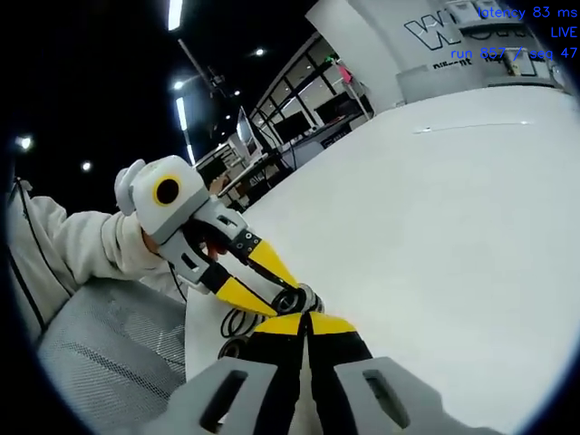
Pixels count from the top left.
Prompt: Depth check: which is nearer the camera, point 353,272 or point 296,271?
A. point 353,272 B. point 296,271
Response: A

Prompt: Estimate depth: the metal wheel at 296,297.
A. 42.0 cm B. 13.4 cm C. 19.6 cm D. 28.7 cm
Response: B

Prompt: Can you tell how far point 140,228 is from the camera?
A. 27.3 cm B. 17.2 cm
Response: B

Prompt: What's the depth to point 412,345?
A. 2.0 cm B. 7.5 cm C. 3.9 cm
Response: B

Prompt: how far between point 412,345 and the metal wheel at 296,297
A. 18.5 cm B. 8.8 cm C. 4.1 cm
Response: B

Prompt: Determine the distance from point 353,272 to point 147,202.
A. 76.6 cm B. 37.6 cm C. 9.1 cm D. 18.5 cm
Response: D

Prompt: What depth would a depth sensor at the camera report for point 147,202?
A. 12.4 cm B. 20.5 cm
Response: A

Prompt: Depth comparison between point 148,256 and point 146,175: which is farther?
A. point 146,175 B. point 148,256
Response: B

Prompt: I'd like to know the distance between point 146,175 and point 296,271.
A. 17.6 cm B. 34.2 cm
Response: A

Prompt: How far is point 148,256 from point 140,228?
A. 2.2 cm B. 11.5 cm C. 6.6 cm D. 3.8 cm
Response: D

